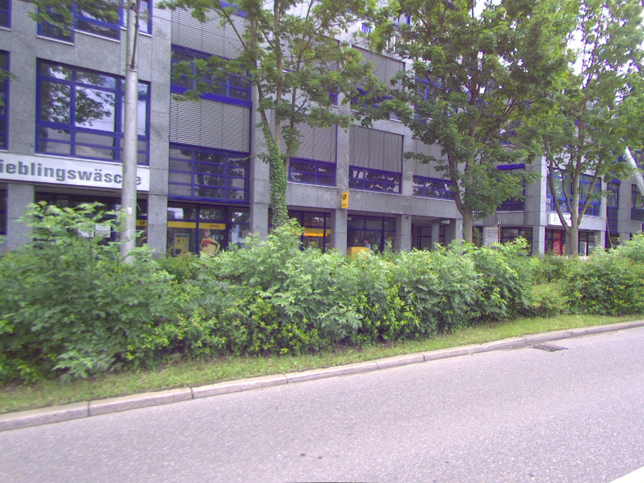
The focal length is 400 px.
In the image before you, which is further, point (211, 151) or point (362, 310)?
point (211, 151)

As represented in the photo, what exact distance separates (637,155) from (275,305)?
3915cm

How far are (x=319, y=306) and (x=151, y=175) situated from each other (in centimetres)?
1037

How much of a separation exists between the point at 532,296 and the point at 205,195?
11.7 m

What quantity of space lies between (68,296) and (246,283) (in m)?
2.28

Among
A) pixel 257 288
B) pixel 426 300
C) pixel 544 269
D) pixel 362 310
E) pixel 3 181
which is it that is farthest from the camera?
pixel 544 269

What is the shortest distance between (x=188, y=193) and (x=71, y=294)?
36.6 feet

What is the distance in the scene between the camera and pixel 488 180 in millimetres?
15575

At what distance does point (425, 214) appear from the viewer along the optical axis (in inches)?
872

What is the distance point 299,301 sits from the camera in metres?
5.58

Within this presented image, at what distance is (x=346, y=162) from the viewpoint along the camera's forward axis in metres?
17.6

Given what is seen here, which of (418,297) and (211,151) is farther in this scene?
(211,151)

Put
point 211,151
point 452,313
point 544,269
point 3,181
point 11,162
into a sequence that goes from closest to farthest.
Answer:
point 452,313
point 11,162
point 3,181
point 211,151
point 544,269

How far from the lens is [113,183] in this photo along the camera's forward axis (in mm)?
13044

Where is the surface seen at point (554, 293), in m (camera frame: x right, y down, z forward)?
(5.23, 1.12, 8.76)

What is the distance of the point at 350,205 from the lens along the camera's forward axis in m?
17.7

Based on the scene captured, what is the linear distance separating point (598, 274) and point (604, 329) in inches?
60.5

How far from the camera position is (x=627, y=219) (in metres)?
30.5

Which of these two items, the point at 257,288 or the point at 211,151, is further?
the point at 211,151

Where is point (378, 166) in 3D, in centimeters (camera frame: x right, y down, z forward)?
(269, -339, 1859)

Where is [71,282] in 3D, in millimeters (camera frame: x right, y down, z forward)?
(-2702, 431, 4369)

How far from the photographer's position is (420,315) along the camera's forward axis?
6.78m

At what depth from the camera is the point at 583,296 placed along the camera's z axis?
9.29 metres
